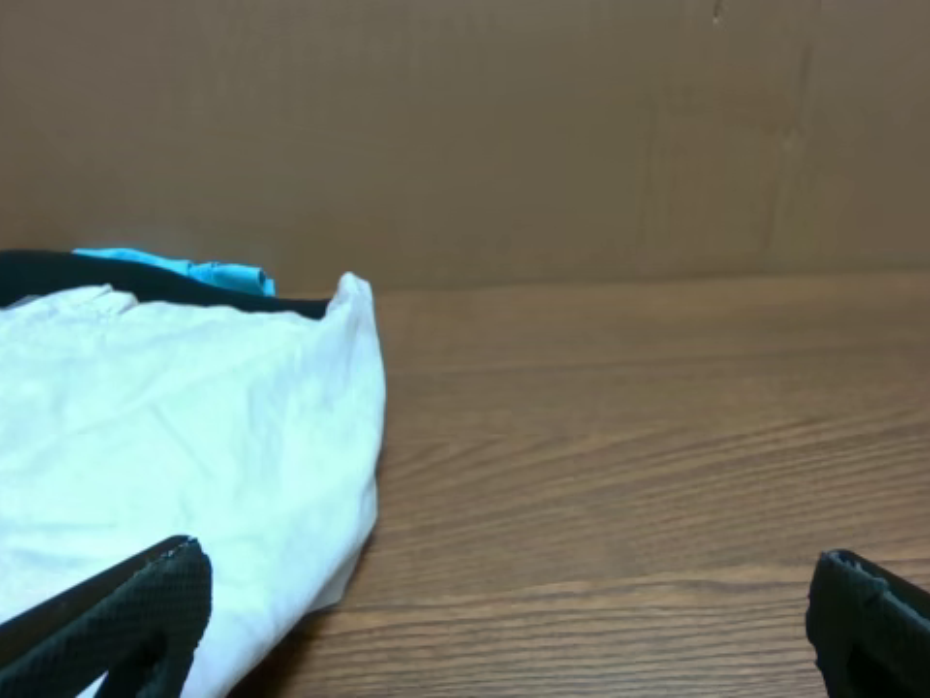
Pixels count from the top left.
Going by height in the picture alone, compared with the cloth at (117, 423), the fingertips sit lower.
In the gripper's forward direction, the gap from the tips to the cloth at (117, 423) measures 19.8 cm.
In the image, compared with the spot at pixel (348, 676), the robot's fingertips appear higher.
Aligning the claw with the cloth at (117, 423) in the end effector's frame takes 20.3 cm to the left and 10.1 cm down.
